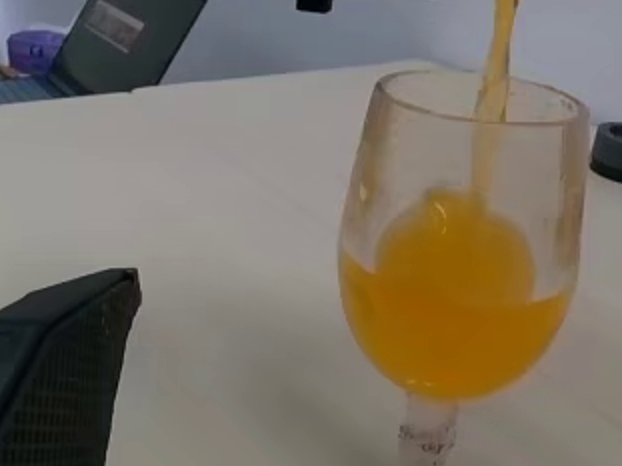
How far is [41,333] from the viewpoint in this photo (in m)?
0.077

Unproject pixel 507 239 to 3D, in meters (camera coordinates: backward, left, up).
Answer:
(-0.216, -0.054, -0.002)

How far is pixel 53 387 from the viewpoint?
75 millimetres

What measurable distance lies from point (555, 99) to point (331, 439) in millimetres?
185

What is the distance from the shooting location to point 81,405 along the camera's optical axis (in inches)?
3.23

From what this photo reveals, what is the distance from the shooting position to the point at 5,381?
0.229 ft

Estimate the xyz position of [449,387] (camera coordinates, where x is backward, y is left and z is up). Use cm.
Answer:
(-24.4, -4.2, -4.7)

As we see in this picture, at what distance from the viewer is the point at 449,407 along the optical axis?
26.6 cm

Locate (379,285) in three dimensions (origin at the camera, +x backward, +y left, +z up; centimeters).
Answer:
(-23.0, -2.0, -1.5)

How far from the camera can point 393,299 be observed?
0.750ft

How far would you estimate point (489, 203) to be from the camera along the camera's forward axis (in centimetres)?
21.3

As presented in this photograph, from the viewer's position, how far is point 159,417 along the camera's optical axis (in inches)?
13.92

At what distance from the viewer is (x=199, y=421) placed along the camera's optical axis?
13.90 inches

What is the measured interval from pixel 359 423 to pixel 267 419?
4.2 centimetres
